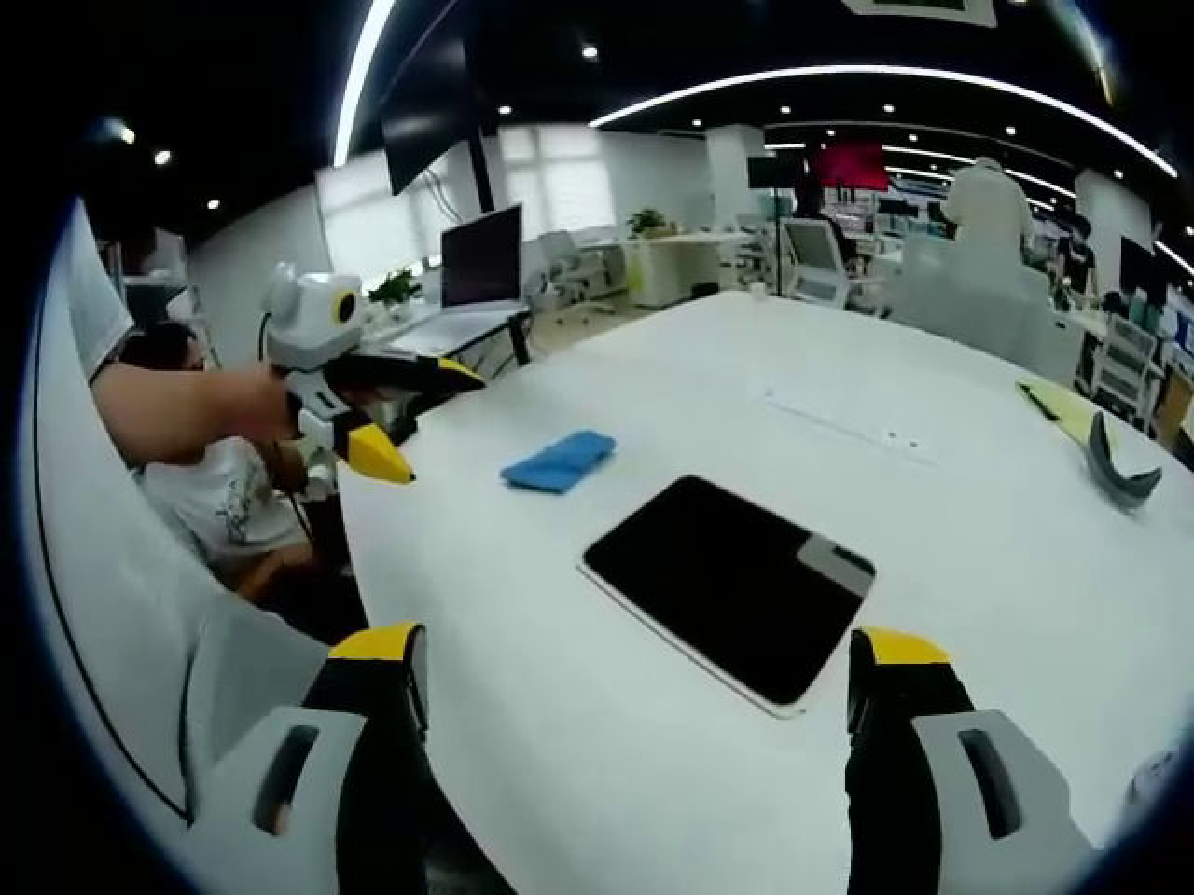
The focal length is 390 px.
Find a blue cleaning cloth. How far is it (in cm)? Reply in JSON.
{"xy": [566, 461], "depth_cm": 46.3}
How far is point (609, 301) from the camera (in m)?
4.34
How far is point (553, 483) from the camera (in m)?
0.44
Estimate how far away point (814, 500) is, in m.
0.37
